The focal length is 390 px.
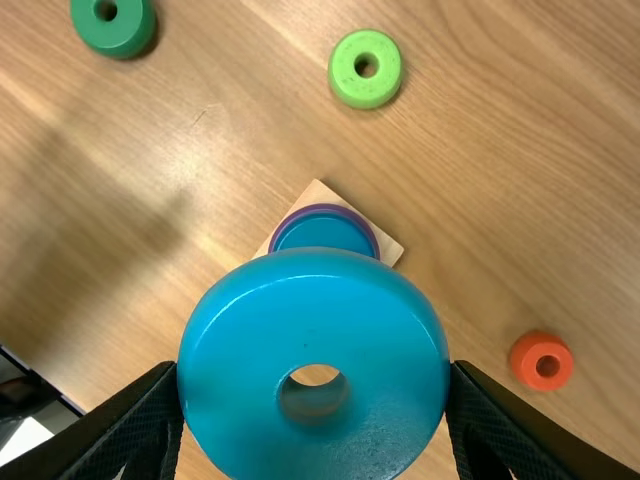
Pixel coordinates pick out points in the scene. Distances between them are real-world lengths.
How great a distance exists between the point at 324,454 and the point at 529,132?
28.5 cm

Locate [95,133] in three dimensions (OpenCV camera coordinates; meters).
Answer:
(-0.171, -0.085, 0.301)

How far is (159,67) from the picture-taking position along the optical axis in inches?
11.58

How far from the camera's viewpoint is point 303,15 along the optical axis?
0.28 metres

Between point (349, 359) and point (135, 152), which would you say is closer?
point (349, 359)

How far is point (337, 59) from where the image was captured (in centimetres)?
26.9

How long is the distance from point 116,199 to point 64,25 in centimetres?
13.8

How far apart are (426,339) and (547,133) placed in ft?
0.89

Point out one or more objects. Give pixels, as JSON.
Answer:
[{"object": "light blue ring", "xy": [320, 316]}, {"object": "purple ring", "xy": [322, 209]}, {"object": "dark blue ring", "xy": [326, 235]}]

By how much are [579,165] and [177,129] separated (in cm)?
30.5

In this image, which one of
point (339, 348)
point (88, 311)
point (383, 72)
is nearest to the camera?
point (339, 348)

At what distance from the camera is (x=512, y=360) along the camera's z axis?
29.3 cm

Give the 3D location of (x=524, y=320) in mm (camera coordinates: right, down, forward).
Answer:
(164, 61, 300)

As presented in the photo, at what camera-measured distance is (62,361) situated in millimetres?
321

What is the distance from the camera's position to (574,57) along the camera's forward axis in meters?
0.28

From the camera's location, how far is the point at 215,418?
8.3 cm

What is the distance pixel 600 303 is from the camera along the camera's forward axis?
296 millimetres

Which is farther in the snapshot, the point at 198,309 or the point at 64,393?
the point at 64,393
